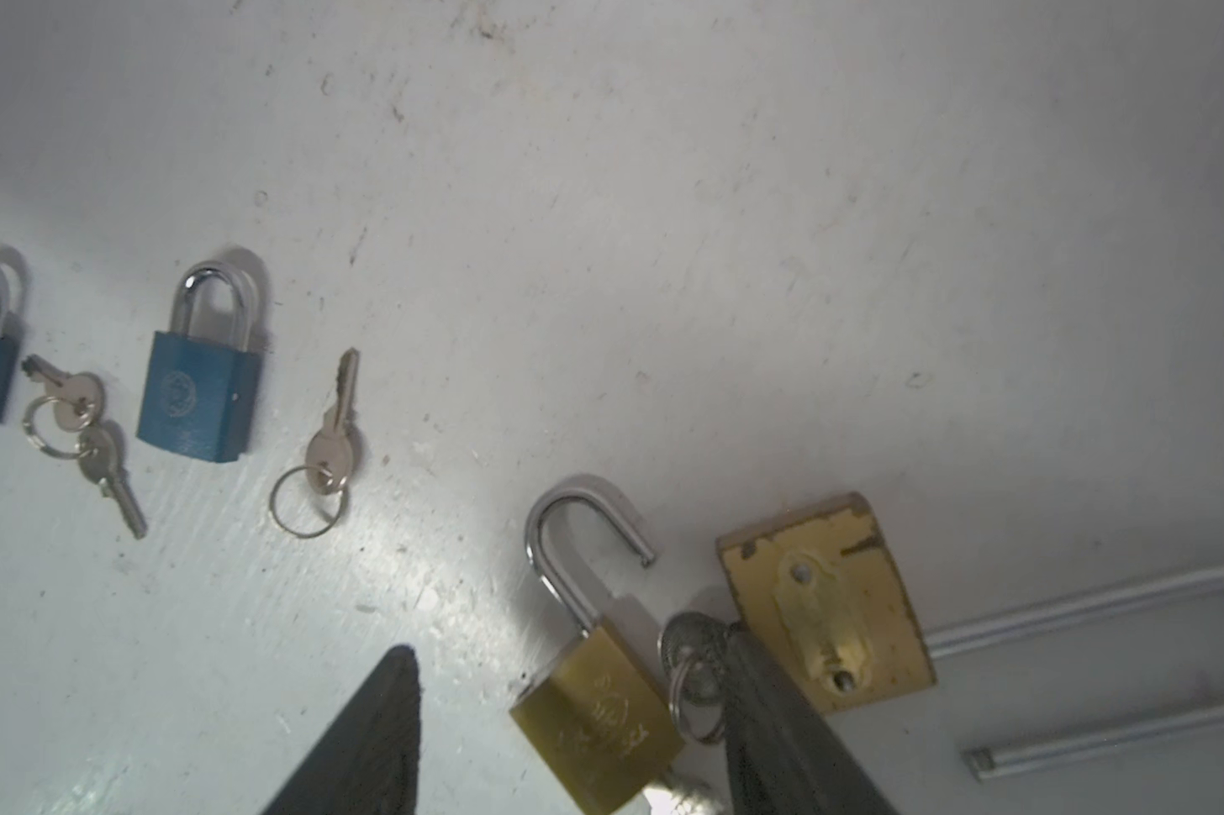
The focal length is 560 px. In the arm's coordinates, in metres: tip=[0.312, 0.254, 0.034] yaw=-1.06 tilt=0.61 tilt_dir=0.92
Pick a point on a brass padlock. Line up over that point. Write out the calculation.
Brass padlock: at (593, 710)
Where the gripper would land: (567, 663)
Error right in the picture ≈ 0.004 m
Error up in the picture ≈ -0.007 m
Picture right, in the arm's axes = (cos(yaw), sin(yaw)) = (cos(-1.06), sin(-1.06)) = (0.489, -0.872)
Picture up, in the arm's axes = (-sin(yaw), cos(yaw)) = (0.872, 0.489)
Move = error right × picture right + error up × picture up = 0.004 × (0.489, -0.872) + (-0.007) × (0.872, 0.489) = (-0.004, -0.007) m
Goal = tip + move = (0.312, 0.254) + (-0.004, -0.007) = (0.308, 0.247) m
Distance to move = √((-0.004)² + (-0.007)²) = 0.008 m
Already lined up (within 0.02 m)? 0.008 < 0.02, so yes
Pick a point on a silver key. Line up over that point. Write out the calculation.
Silver key: at (330, 454)
Where the gripper would land: (567, 663)
Error right in the picture ≈ -0.055 m
Error up in the picture ≈ 0.034 m
Picture right, in the arm's axes = (cos(yaw), sin(yaw)) = (cos(-1.06), sin(-1.06)) = (0.489, -0.872)
Picture up, in the arm's axes = (-sin(yaw), cos(yaw)) = (0.872, 0.489)
Move = error right × picture right + error up × picture up = -0.055 × (0.489, -0.872) + 0.034 × (0.872, 0.489) = (0.003, 0.065) m
Goal = tip + move = (0.312, 0.254) + (0.003, 0.065) = (0.315, 0.319) m
Distance to move = √(0.003² + 0.065²) = 0.065 m
Already lined up (within 0.02 m)? 0.065 ≥ 0.02, so no
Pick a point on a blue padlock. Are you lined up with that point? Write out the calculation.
Blue padlock: at (202, 381)
Where the gripper would land: (567, 663)
Error right in the picture ≈ -0.084 m
Error up in the picture ≈ 0.051 m
Picture right, in the arm's axes = (cos(yaw), sin(yaw)) = (cos(-1.06), sin(-1.06)) = (0.489, -0.872)
Picture up, in the arm's axes = (-sin(yaw), cos(yaw)) = (0.872, 0.489)
Move = error right × picture right + error up × picture up = -0.084 × (0.489, -0.872) + 0.051 × (0.872, 0.489) = (0.003, 0.098) m
Goal = tip + move = (0.312, 0.254) + (0.003, 0.098) = (0.315, 0.352) m
Distance to move = √(0.003² + 0.098²) = 0.098 m
Lined up (within 0.02 m)? 0.098 ≥ 0.02, so no
